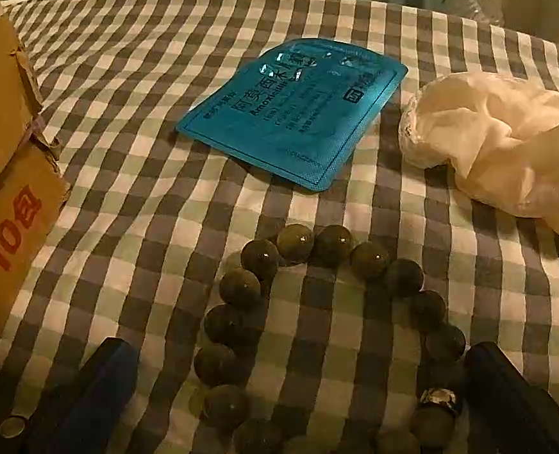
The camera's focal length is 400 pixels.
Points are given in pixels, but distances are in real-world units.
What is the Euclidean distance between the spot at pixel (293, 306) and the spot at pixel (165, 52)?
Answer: The spot at pixel (293, 306) and the spot at pixel (165, 52) sit about 162 millimetres from each other.
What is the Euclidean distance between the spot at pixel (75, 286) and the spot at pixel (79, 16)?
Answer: The spot at pixel (75, 286) and the spot at pixel (79, 16) sit about 215 millimetres from each other.
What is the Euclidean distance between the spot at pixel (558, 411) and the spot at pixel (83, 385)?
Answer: The spot at pixel (558, 411) and the spot at pixel (83, 385) sit about 105 millimetres from each other.
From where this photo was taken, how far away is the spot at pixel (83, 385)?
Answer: The camera is separated from the spot at pixel (83, 385) by 76 millimetres.
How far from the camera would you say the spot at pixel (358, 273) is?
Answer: Looking through the camera, the spot at pixel (358, 273) is about 113 millimetres away.
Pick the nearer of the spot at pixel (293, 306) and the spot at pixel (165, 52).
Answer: Comparing how far the spot at pixel (293, 306) and the spot at pixel (165, 52) are from the camera, the nearer is the spot at pixel (293, 306).
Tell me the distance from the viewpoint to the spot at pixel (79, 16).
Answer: In camera coordinates, the spot at pixel (79, 16) has a depth of 226 millimetres.
